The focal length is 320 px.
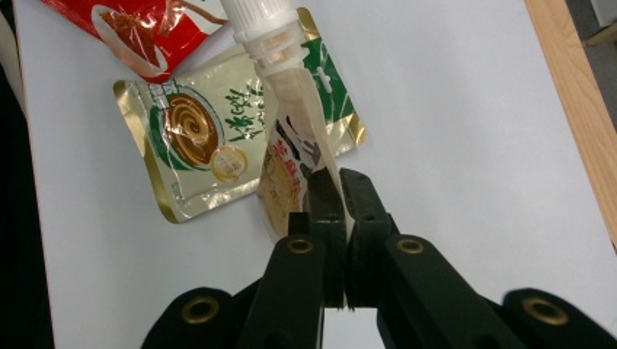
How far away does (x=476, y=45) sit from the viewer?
332mm

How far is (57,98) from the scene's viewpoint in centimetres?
24.8

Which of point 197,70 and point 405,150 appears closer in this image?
point 197,70

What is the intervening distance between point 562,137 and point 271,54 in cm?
36.7

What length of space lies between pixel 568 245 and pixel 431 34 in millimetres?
250

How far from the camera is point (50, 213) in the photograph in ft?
0.764

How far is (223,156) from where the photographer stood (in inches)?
9.86

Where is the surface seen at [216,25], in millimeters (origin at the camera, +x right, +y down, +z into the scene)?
(-80, -129, 273)

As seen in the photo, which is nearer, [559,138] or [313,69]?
[313,69]

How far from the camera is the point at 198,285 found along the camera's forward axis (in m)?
0.242

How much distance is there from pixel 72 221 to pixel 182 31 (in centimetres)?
17.3

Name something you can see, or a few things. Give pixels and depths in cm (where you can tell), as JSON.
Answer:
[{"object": "red packet", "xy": [147, 29], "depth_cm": 25.4}, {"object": "green-and-gold sauce packet", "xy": [197, 138], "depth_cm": 24.5}, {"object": "spouted pouch", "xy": [287, 166]}]

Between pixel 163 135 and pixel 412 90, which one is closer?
pixel 163 135

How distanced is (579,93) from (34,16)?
557 mm

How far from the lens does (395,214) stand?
0.281m

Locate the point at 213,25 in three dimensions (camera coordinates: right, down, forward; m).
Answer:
(-0.082, -0.129, 0.273)

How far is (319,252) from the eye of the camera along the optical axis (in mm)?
66

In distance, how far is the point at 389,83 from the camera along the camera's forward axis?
0.999 feet
